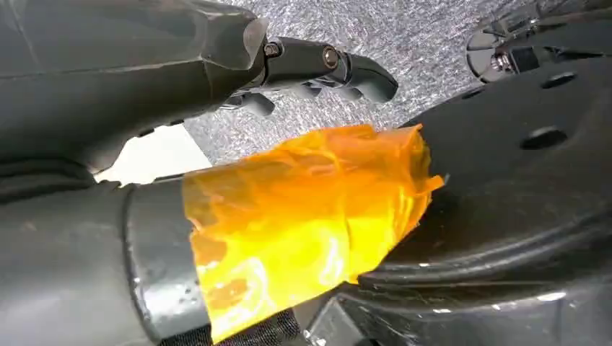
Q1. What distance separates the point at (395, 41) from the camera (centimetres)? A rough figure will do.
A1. 54 cm

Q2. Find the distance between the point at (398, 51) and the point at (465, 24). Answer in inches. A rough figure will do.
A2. 4 in

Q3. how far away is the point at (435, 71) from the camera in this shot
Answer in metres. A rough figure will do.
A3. 0.52 m

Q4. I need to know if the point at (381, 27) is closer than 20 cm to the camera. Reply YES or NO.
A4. NO

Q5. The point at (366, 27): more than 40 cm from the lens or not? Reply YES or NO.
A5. YES

